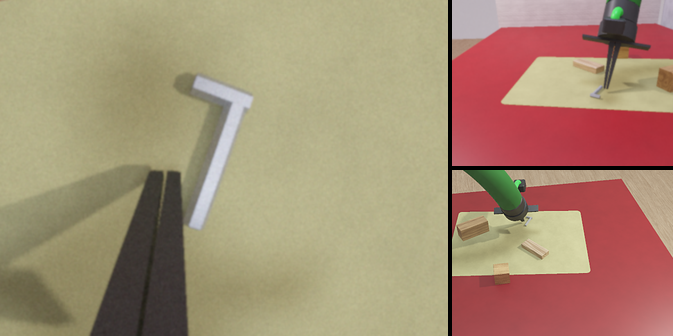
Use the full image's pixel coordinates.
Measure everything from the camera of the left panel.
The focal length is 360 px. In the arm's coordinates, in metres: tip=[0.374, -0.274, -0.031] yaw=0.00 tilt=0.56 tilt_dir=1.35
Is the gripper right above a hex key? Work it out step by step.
Hex key: at (218, 146)
Going straight down, the gripper lands at: (164, 171)
Offset right in the picture ≈ 0.016 m
Offset up in the picture ≈ 0.009 m
Picture right, in the arm's axes = (cos(yaw), sin(yaw)) = (cos(0.00), sin(0.00)) = (1.000, 0.000)
Picture up, in the arm's axes = (-sin(yaw), cos(yaw)) = (0.000, 1.000)
Move = offset right * picture right + offset up * picture up = 0.016 * (1.000, 0.000) + 0.009 * (0.000, 1.000) = (0.016, 0.009) m
New position = tip + move = (0.374, -0.274) + (0.016, 0.009) = (0.390, -0.265) m
Distance to move = sqrt(0.016^2 + 0.009^2) = 0.018 m
Lined up (within 0.02 m)? 0.018 < 0.02, so yes
